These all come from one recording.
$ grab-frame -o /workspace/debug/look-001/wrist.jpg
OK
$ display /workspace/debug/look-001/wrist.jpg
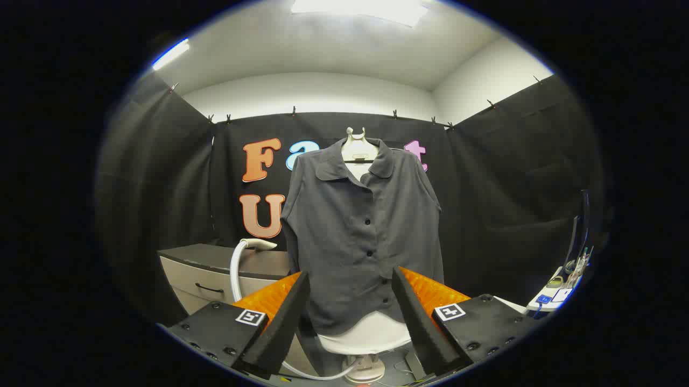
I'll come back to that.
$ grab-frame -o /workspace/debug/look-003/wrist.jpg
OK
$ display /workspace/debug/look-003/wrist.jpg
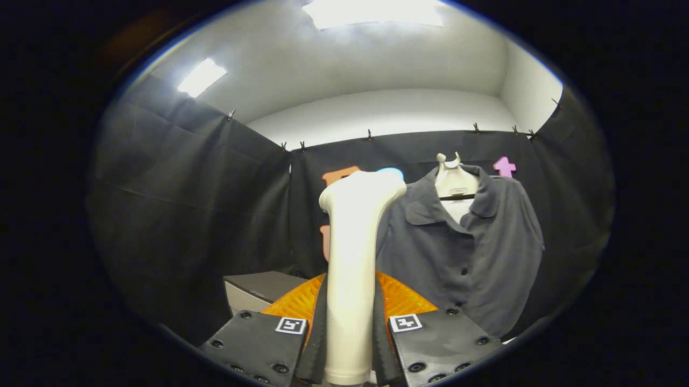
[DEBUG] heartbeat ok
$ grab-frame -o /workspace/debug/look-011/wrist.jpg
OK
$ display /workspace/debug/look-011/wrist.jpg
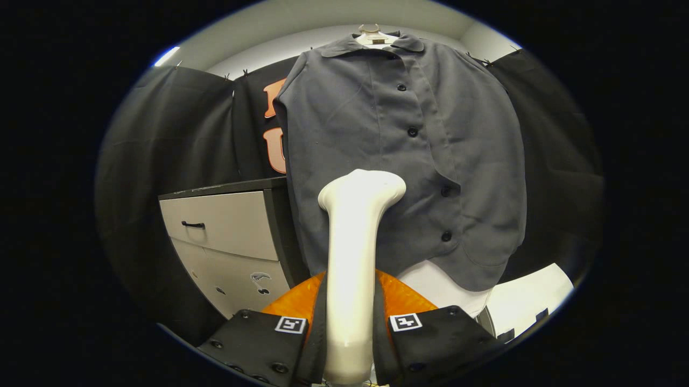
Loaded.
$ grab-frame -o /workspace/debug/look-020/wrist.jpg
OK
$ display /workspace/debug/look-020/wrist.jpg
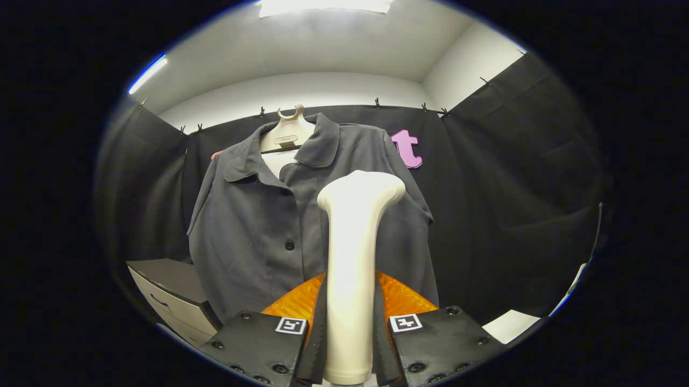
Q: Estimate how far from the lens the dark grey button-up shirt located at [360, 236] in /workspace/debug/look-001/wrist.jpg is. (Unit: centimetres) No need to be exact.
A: 45
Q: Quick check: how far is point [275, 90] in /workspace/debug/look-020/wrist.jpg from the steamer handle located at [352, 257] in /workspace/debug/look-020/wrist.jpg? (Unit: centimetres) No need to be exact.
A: 236
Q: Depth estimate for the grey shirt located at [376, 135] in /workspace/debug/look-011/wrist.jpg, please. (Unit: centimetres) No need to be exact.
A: 24
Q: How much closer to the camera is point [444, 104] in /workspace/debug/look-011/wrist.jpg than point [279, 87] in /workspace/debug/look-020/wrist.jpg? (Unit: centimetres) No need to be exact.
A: 141
